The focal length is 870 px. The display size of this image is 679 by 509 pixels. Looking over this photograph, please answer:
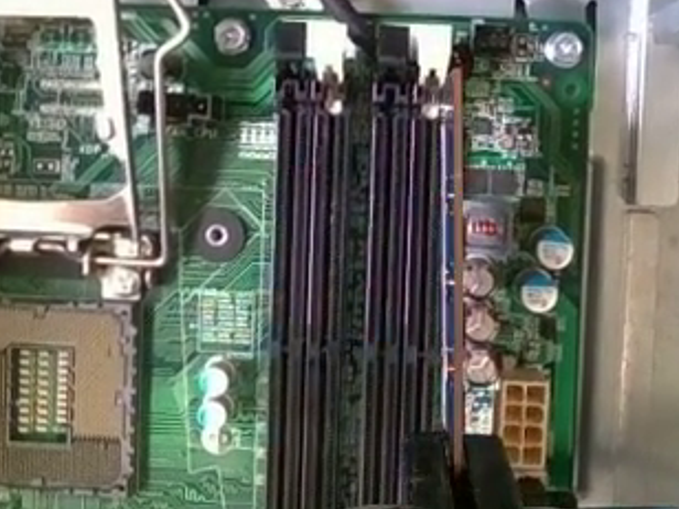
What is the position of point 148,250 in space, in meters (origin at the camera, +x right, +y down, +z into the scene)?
(-0.041, -0.001, 0.192)

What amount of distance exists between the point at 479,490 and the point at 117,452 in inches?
3.76

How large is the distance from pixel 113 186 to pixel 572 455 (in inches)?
4.62

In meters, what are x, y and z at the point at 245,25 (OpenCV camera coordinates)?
(-0.020, -0.050, 0.187)

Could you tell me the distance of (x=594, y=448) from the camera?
0.203 metres

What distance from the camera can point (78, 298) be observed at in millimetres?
196

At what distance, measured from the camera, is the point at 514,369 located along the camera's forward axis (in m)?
0.187

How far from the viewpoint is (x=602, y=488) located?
0.672 ft

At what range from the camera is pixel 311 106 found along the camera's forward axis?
18.2cm

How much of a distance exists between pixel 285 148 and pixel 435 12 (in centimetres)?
4.8

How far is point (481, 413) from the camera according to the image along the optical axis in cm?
18.5

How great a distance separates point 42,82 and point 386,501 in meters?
0.118

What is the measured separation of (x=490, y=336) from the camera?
0.607ft

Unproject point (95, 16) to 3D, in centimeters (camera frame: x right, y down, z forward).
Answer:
(-4.7, -4.6, 16.9)

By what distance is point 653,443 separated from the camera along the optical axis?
0.207 metres

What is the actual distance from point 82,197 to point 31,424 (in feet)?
0.171

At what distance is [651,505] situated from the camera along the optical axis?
0.208 metres

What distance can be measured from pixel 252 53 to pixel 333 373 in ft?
0.234
